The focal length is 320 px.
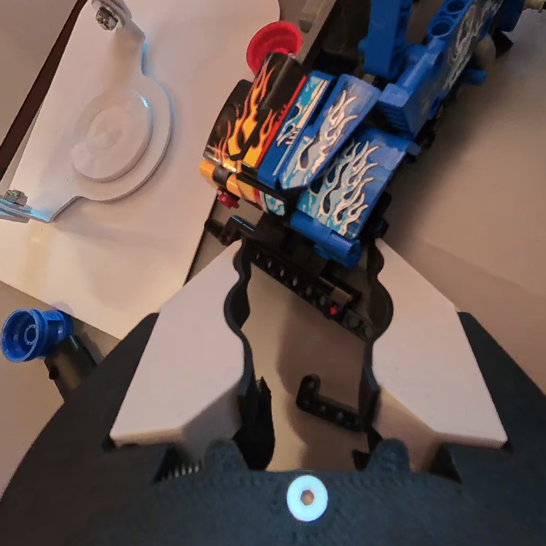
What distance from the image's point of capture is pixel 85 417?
6.9 cm

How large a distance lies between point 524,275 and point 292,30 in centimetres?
16.1

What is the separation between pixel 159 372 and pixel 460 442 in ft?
0.212

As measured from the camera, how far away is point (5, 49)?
0.969 ft

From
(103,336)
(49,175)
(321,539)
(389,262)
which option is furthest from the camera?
(49,175)

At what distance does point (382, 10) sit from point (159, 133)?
155 millimetres

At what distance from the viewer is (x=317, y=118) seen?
0.321ft

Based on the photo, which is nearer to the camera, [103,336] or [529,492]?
[529,492]

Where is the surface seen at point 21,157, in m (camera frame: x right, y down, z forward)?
(-0.183, -0.086, 0.265)

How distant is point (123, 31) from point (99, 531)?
0.905 ft

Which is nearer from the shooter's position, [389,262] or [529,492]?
[529,492]

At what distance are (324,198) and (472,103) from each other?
10.2 centimetres

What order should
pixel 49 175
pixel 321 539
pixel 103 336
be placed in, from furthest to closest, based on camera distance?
pixel 49 175 → pixel 103 336 → pixel 321 539

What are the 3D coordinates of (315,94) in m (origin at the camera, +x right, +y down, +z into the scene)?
(0.014, -0.055, 0.098)

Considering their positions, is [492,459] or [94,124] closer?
[492,459]

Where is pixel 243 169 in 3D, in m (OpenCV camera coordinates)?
(-0.009, -0.035, 0.111)

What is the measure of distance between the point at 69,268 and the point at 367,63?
0.209 meters

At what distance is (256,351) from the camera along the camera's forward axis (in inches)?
6.50

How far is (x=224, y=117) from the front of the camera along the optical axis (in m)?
0.118

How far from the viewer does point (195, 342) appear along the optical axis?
0.085 metres

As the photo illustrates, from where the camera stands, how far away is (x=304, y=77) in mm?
102

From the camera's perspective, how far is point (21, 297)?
0.784 ft

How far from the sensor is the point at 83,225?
0.222 m
